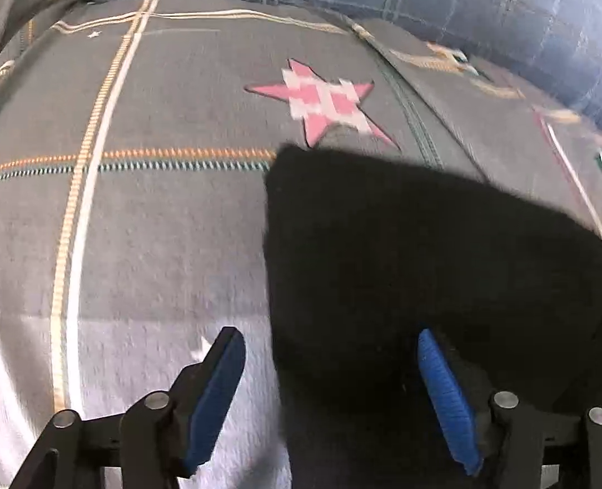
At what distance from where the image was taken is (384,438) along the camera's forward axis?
10.8 cm

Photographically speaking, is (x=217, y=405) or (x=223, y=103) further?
(x=223, y=103)

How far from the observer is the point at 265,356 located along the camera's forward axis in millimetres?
152

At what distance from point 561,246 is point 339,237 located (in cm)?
13.9

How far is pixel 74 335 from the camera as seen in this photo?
0.14m

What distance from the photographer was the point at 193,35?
0.846 ft

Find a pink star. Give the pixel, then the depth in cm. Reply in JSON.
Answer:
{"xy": [326, 103], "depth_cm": 23.1}

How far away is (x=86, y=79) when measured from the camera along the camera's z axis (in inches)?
8.49

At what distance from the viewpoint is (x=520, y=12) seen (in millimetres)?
315

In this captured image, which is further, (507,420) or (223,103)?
(223,103)

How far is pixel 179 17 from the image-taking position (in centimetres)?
27.5

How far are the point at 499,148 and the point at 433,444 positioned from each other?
0.25 m

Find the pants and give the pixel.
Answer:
(432,269)

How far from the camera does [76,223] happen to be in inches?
6.38

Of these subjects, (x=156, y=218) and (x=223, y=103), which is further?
(x=223, y=103)

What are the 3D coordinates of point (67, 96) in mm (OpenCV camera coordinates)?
(-187, -114, 205)

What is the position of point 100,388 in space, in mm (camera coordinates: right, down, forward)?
(-95, 66, 131)

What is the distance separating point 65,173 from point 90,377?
0.12 metres

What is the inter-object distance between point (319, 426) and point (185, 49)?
0.936ft
